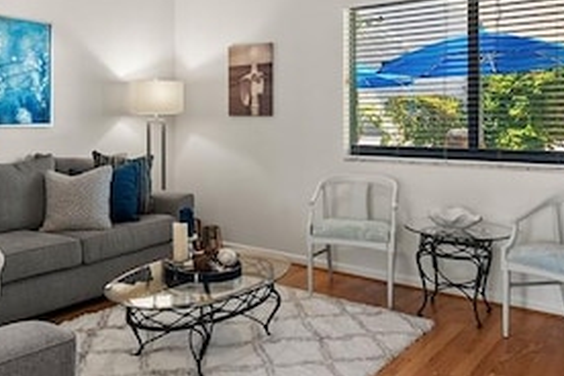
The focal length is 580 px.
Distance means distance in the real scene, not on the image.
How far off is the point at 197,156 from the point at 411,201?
2002mm

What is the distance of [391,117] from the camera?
173 inches

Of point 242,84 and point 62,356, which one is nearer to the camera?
point 62,356

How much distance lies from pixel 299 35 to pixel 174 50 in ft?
4.50

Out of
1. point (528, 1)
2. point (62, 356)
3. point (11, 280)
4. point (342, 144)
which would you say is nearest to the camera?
point (62, 356)

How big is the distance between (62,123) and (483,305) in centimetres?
327

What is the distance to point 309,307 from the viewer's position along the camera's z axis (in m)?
3.75

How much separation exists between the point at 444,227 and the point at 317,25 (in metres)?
1.82

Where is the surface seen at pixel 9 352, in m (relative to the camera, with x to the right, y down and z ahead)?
(-0.68, 0.40, 1.40)

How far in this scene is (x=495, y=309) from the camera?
394 cm

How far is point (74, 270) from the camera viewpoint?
3453 millimetres

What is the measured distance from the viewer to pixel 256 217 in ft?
16.4

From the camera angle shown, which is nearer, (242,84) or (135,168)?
(135,168)

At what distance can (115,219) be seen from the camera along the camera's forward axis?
13.1 ft

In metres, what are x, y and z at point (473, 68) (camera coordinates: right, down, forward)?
(1.25, -0.82, 4.03)

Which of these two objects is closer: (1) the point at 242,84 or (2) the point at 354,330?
(2) the point at 354,330

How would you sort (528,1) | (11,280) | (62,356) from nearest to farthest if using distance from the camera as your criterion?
(62,356), (11,280), (528,1)

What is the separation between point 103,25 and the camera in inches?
183

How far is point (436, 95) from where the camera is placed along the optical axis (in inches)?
166

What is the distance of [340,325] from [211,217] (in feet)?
6.94

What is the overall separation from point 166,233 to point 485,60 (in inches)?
96.9

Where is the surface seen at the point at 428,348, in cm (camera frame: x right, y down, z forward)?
(74, 82, 328)

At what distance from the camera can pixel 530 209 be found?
382cm
